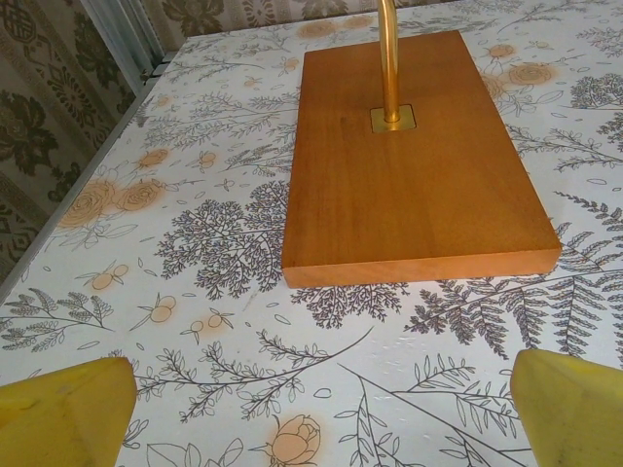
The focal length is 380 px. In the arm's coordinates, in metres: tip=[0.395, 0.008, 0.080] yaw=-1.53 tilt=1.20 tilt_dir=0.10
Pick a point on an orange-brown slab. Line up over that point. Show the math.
Orange-brown slab: at (409, 165)
Spot straight below the gripper: (348, 440)
Error right in the image ~ 0.043 m
Error up in the image ~ 0.125 m
Image right, in the arm's axes = (cos(yaw), sin(yaw)) = (cos(-1.53), sin(-1.53)) = (0.041, -0.999)
Image up, in the arm's axes = (-sin(yaw), cos(yaw)) = (0.999, 0.041)
Move = error right * image right + error up * image up = 0.043 * (0.041, -0.999) + 0.125 * (0.999, 0.041) = (0.127, -0.038) m
Goal = tip + move = (0.395, 0.008) + (0.127, -0.038) = (0.522, -0.030) m
Length of the move = sqrt(0.127**2 + (-0.038)**2) = 0.133 m
Lined up already (within 0.02 m)? 0.133 >= 0.02, so no
